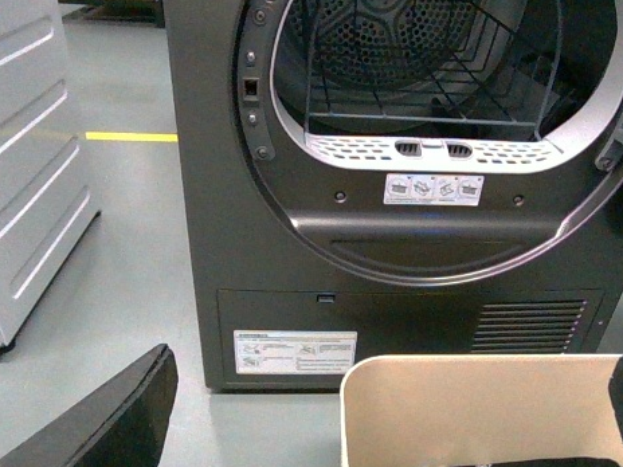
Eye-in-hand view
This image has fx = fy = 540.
I need the actual distance from pixel (275,444) to pixel (2,164), not the on-screen one.
58.3 cm

the camera and pixel (275,444) more than 200 cm apart? Yes or no?
no

Assess if pixel (2,164) is at a larger distance from the camera than pixel (289,251). Yes or no?
yes

depth of pixel (383,291)
68.0 cm

What's the range from the camera to pixel (118,423)?
7.7 cm

